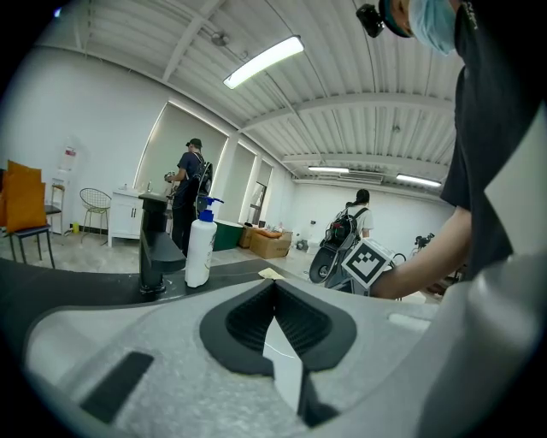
what is distance of the surface at [275, 162] to the camera
Measure in centimeters. Write numbers in words.
Answer: four hundred twenty-six centimetres
Range to the surface at [287, 232], in centimeters? Write numbers in words.
Answer: three hundred seventeen centimetres
Which is the far one, the surface at [235, 222] or the surface at [326, 133]?
Answer: the surface at [235, 222]
Work out how far the surface at [373, 139] is from the camera's viewpoint. Measure in centimeters. Write numbers in words.
Answer: two hundred nine centimetres
What's the range from the camera to the surface at [239, 235], in centimeters? Write numbers in words.
Answer: two hundred eighty-seven centimetres
